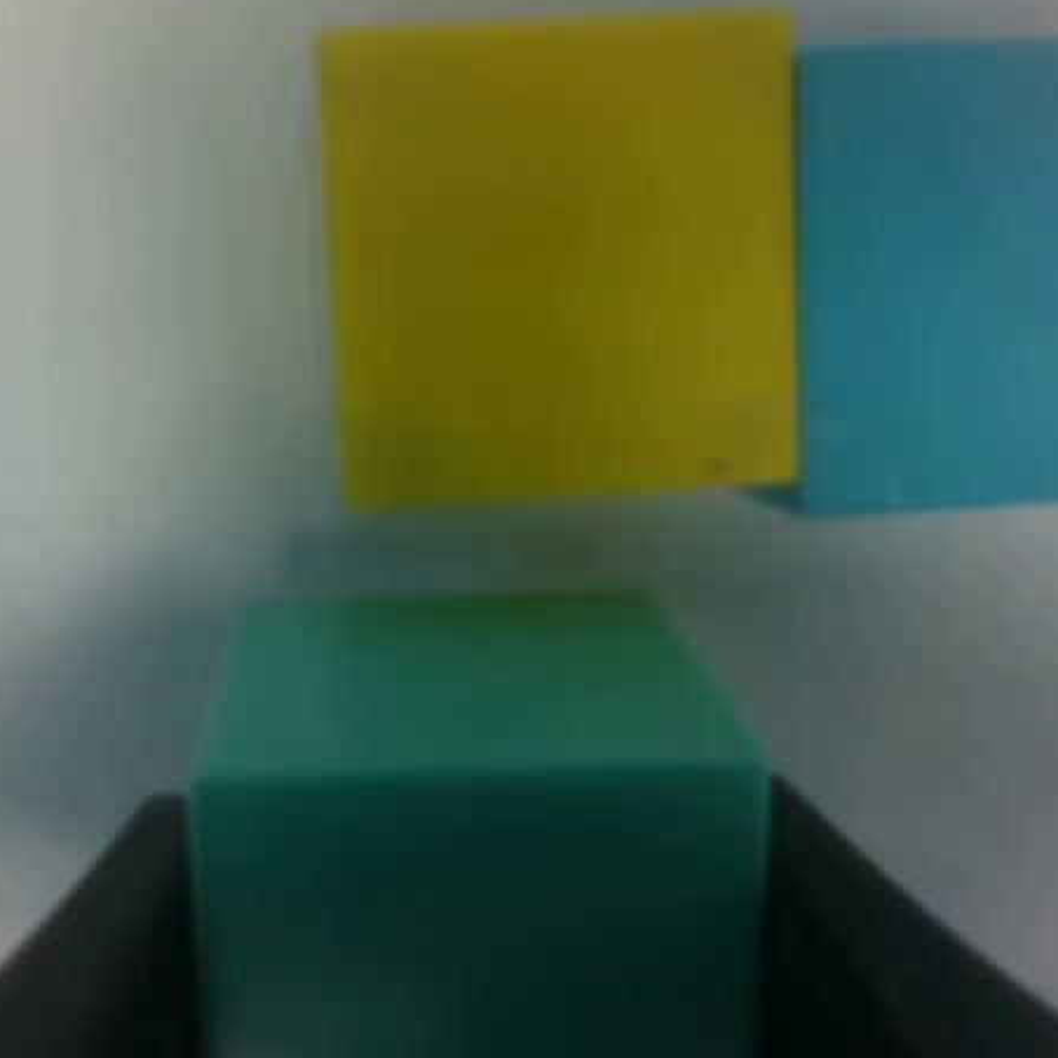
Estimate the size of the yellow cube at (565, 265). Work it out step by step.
Real span ~ 3.9 cm
Edges: (554, 22), (577, 495)
Apparent span = sqrt((577 - 554)**2 + (495 - 22)**2) = 474 px
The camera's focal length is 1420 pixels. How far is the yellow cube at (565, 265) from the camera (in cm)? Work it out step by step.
Depth = focal length * real span / apparent span = 1420 * 3.9 / 474 = 11.7 cm
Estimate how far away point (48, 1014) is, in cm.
10.1
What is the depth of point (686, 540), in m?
0.165
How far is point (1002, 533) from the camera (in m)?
0.169
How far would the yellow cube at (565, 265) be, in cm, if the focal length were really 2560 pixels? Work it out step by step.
Depth = focal length * real span / apparent span = 2560 * 3.9 / 474 = 21.1 cm
